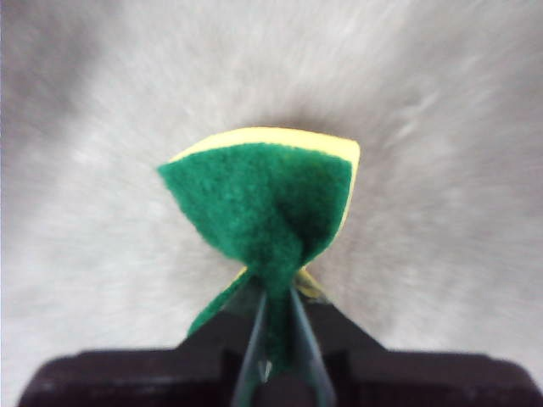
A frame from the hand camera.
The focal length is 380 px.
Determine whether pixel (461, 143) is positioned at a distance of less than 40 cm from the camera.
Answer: Yes.
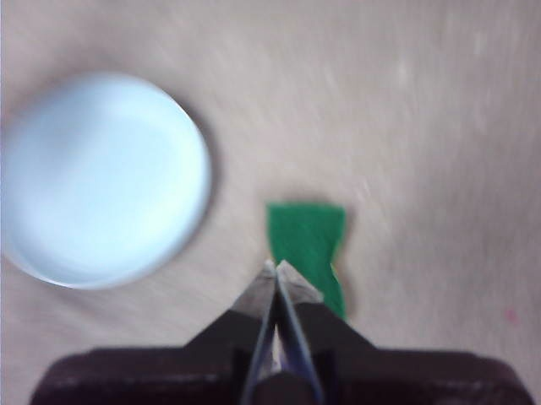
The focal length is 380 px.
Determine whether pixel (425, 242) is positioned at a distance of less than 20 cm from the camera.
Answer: No.
